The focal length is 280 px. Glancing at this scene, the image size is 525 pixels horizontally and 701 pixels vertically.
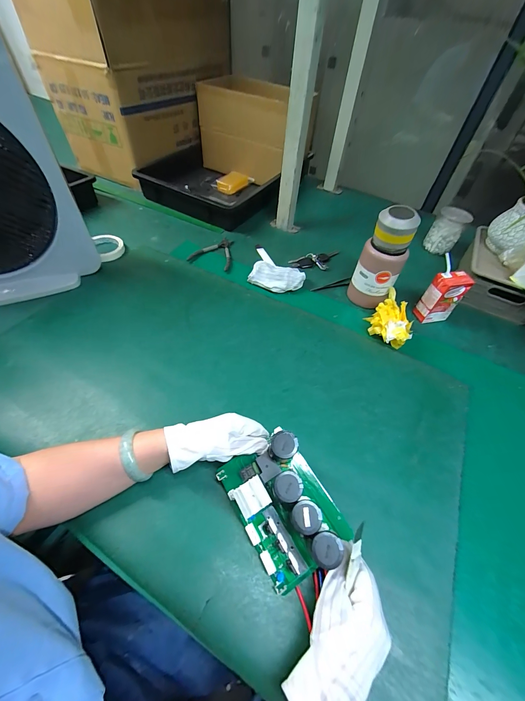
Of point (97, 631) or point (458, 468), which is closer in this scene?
point (97, 631)

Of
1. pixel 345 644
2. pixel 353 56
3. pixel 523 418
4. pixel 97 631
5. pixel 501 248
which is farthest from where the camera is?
pixel 353 56

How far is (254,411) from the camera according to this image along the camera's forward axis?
468mm

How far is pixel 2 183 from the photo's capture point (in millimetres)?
459

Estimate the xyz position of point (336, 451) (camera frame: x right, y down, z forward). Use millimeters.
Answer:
(115, 158, 435)

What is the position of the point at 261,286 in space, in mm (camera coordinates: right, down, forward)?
(-3, -152, 659)

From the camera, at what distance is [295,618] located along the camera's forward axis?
0.31 meters

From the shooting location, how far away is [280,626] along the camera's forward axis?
30.9 cm

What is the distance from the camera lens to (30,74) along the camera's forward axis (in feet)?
2.48

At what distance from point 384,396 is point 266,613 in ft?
1.16

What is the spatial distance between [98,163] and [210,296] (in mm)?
664

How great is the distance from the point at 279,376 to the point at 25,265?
550mm

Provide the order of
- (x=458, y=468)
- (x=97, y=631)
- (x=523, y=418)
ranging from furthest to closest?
(x=523, y=418) → (x=458, y=468) → (x=97, y=631)

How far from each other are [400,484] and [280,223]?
2.397ft

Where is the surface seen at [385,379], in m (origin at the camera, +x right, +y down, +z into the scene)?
(0.232, 0.055, 0.528)

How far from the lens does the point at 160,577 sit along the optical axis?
327 mm

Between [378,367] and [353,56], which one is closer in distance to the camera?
[378,367]

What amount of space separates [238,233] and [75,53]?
540 mm

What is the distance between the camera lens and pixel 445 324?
2.087 ft

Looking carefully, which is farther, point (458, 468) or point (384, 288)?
point (384, 288)

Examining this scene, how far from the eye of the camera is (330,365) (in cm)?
53.6

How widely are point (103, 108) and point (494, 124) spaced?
2.00m

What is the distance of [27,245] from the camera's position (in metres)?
0.54
